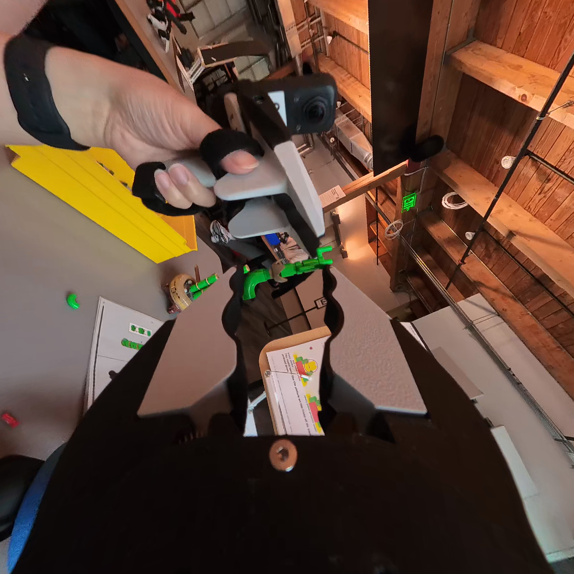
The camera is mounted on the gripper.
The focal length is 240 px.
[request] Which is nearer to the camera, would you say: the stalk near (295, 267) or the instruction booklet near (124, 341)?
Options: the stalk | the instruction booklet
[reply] the stalk
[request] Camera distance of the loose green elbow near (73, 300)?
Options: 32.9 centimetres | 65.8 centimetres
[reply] 32.9 centimetres
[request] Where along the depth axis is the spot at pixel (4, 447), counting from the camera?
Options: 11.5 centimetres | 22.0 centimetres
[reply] 22.0 centimetres
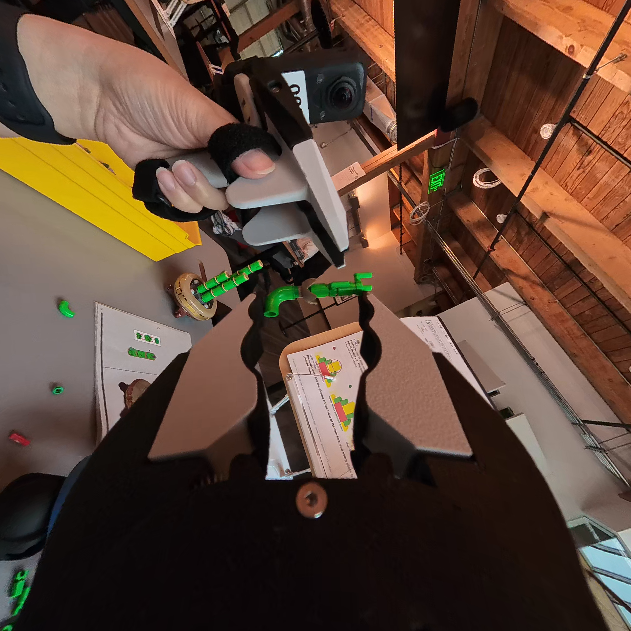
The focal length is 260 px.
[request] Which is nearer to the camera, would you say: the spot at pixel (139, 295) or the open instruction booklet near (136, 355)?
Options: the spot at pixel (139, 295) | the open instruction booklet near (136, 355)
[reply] the open instruction booklet near (136, 355)
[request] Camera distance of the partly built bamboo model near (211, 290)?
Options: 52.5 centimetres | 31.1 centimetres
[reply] 52.5 centimetres
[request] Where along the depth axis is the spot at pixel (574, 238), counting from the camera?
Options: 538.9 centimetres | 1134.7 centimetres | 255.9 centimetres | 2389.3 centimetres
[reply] 255.9 centimetres
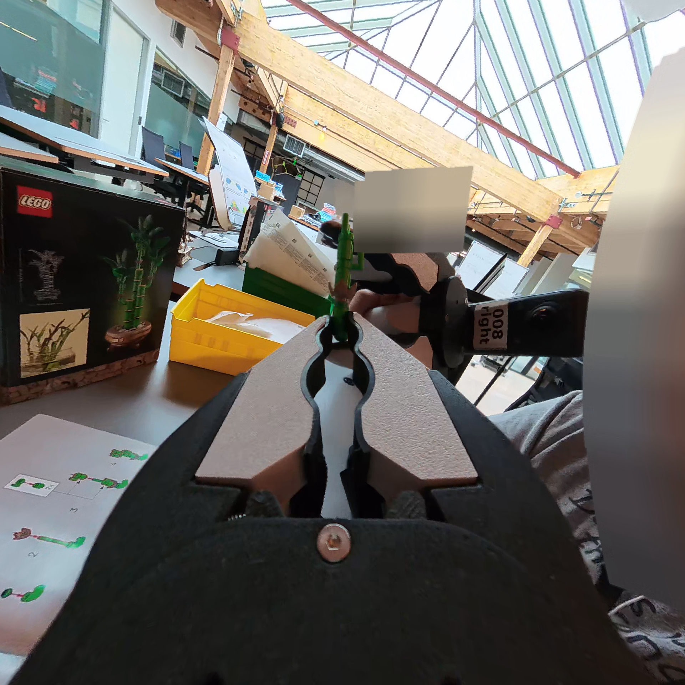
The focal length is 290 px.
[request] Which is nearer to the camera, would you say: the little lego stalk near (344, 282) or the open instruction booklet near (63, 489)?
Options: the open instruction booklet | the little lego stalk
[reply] the little lego stalk
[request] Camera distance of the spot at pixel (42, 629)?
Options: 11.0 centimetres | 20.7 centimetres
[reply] 20.7 centimetres
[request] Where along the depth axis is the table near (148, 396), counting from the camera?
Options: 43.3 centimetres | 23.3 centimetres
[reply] 43.3 centimetres
